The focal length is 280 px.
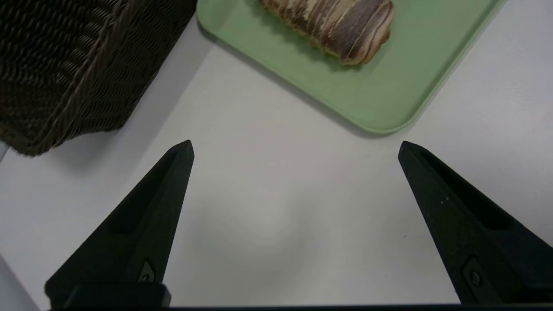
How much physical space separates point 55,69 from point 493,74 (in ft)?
1.666

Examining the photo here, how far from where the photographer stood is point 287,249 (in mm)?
273

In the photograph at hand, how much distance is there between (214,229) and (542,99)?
1.033 feet

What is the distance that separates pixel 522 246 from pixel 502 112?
0.689 ft

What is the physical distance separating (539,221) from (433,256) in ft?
0.267

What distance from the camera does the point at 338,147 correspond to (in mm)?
266

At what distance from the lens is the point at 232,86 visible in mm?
307

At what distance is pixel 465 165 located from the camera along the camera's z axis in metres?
0.232

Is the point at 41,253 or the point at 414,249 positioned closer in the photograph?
the point at 414,249

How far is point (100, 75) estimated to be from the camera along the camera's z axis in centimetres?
25.6

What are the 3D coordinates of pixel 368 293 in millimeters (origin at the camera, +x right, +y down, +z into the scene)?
(82, 121, 247)

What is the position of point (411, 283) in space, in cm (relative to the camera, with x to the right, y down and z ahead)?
(11.7, 10.8, 23.7)

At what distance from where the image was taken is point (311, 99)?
27.8 centimetres

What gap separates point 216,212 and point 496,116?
0.274 metres

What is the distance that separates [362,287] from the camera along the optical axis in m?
0.249

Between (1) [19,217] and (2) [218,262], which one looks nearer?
(2) [218,262]

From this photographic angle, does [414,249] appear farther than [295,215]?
No

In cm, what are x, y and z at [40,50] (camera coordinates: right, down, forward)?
(-30.8, -13.9, 36.0)

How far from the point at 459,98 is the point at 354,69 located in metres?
0.094

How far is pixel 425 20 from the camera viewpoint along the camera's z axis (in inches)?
9.85

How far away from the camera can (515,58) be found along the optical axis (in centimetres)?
22.8

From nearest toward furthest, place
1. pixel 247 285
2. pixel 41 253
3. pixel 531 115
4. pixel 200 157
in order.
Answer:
pixel 531 115 → pixel 247 285 → pixel 200 157 → pixel 41 253

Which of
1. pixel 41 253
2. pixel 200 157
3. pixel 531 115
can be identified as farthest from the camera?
pixel 41 253
